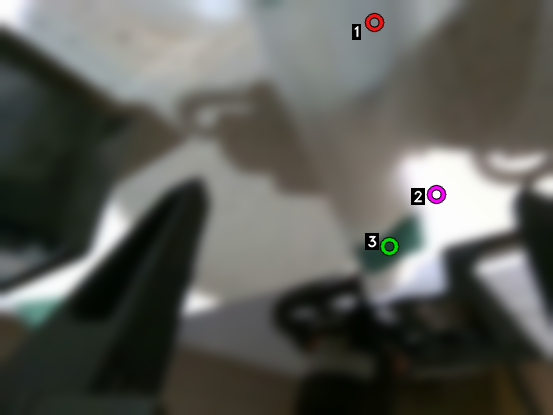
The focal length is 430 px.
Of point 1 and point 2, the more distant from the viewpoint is point 2.
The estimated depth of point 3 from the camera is 16.6 cm.
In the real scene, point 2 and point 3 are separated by 2.8 cm, point to point.
